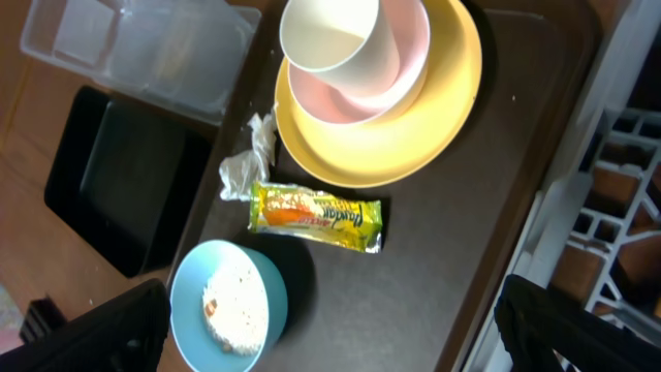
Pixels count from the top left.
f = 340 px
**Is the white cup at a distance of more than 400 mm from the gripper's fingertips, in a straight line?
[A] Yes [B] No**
[B] No

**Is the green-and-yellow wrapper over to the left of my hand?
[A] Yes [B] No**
[A] Yes

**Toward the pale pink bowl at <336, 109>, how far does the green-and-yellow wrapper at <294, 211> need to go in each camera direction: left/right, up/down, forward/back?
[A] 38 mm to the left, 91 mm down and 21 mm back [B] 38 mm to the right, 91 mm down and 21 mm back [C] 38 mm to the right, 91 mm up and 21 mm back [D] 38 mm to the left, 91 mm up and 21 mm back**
[C] 38 mm to the right, 91 mm up and 21 mm back

